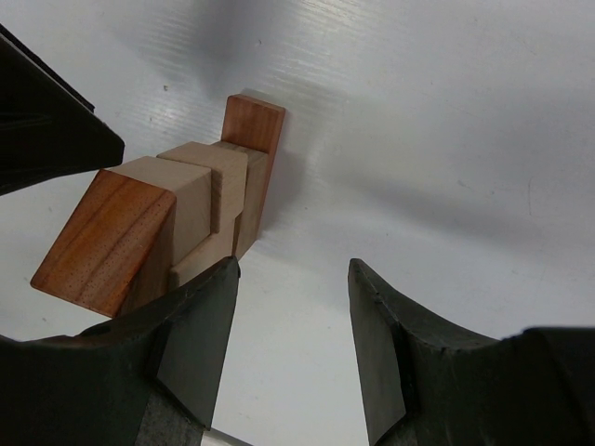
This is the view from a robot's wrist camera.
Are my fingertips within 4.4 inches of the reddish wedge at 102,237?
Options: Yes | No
Yes
